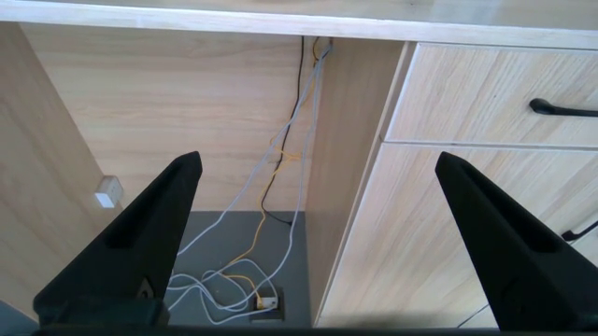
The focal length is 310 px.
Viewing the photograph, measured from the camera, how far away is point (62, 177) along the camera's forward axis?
2.859 feet

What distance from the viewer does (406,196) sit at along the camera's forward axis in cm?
47.4

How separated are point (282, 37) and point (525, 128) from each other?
0.570 m

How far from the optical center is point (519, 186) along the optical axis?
1.705ft

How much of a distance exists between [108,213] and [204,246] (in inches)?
14.52

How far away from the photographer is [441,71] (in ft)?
1.099

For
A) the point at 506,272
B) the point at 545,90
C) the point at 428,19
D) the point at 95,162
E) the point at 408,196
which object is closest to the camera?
the point at 506,272

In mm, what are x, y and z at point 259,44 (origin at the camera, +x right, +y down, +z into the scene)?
(-101, -337, 771)

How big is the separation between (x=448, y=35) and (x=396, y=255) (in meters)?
0.421

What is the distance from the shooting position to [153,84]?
843 millimetres

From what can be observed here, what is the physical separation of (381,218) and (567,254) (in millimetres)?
443

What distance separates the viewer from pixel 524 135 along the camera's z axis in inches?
16.69

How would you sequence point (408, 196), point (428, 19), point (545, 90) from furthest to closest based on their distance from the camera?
point (408, 196)
point (545, 90)
point (428, 19)

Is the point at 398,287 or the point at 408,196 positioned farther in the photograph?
the point at 398,287

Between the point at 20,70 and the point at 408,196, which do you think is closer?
the point at 408,196

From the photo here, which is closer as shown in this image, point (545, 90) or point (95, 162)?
point (545, 90)

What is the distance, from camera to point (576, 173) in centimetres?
50.3

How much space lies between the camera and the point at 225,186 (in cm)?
115.5

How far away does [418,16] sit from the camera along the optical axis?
11.62 inches

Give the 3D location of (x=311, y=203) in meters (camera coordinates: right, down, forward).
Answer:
(0.043, 0.094, 1.035)

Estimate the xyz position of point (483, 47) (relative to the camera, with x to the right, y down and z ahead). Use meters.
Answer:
(0.193, -0.136, 0.315)

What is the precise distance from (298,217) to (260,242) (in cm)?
18.6

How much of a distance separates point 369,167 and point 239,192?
814mm
